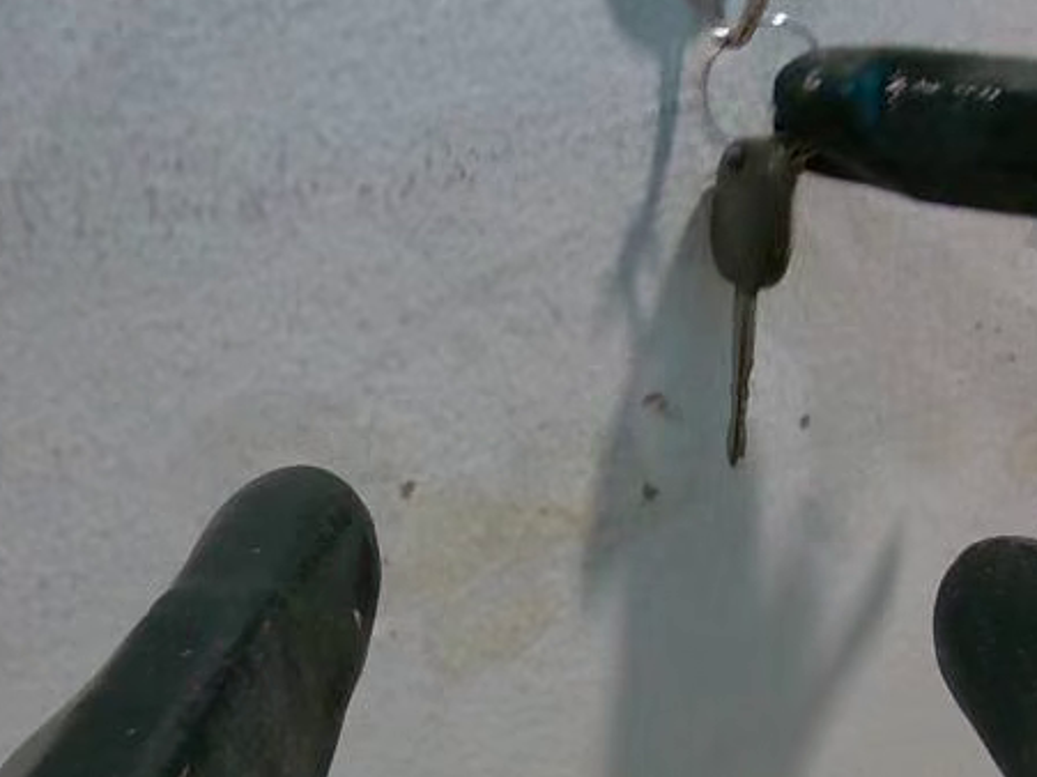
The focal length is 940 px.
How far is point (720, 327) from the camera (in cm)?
25.0
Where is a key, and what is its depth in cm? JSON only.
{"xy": [746, 254], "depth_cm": 22.6}
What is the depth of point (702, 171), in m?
0.236
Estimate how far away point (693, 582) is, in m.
0.272
